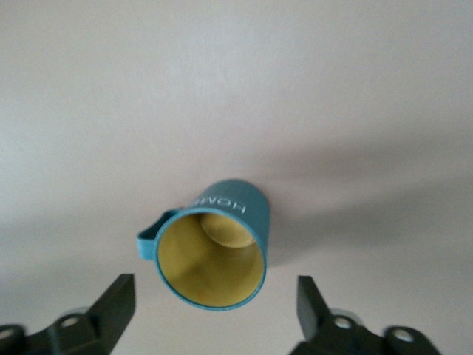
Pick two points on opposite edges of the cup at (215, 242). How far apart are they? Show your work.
Physical size ≈ 8.0 cm
Opposite edges: (188, 206), (255, 295)
Size in pixels = √((255 − 188)² + (295 − 206)²) = 111 px
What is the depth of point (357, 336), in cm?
9.8
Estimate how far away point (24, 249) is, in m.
0.357
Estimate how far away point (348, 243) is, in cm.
28.6
